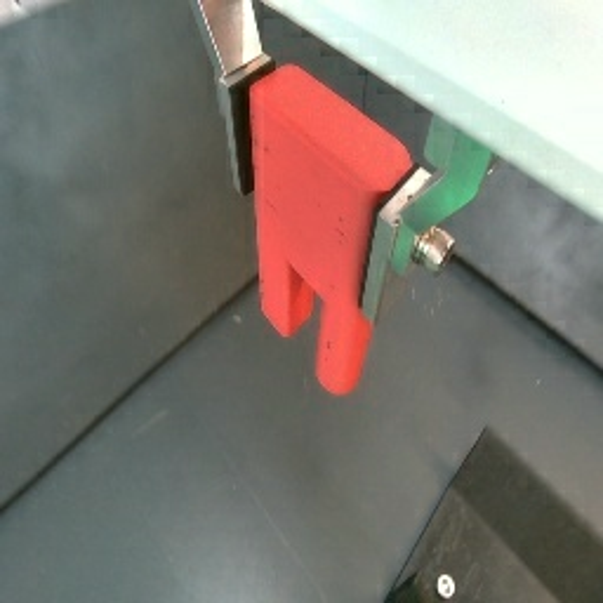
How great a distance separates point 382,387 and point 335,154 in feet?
0.699

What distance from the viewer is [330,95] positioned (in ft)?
0.415

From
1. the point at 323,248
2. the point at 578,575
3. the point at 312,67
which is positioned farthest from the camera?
the point at 312,67

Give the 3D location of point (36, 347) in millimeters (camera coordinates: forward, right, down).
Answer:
(257, -182, 24)

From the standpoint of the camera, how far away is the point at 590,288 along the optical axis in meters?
0.300

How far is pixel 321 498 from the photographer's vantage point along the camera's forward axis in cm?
25.9

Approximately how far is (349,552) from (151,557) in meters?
0.131

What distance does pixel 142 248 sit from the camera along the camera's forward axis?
29.1 cm

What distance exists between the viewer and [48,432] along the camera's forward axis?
0.860ft

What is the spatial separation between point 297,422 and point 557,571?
178 millimetres

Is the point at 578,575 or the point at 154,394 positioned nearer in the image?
the point at 578,575

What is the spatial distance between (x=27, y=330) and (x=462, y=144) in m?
0.285

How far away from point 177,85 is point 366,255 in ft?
0.808

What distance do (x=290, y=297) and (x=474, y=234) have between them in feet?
0.798

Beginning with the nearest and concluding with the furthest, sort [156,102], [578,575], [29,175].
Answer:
[578,575]
[29,175]
[156,102]

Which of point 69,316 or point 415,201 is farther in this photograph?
point 69,316

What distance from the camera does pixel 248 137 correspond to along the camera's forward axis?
0.469 feet

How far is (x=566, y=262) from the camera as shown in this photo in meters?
0.308

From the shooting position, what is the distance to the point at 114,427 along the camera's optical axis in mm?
283

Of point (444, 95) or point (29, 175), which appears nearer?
point (444, 95)

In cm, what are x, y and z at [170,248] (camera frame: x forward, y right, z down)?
(30.2, -10.2, -3.3)

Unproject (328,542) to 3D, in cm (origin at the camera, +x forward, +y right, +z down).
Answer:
(24.6, 2.3, 12.2)

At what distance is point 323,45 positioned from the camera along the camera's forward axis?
1.224ft
